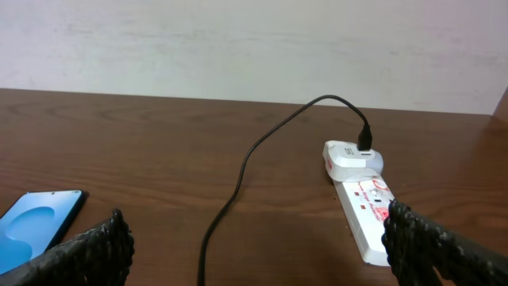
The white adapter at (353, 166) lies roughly 266 mm from the fingertips.
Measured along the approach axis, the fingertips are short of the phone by 149 mm.
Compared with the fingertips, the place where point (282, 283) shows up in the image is lower.
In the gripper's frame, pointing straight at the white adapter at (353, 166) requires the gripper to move down.
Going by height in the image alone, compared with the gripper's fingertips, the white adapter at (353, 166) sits higher.
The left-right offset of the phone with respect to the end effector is 242 mm left.
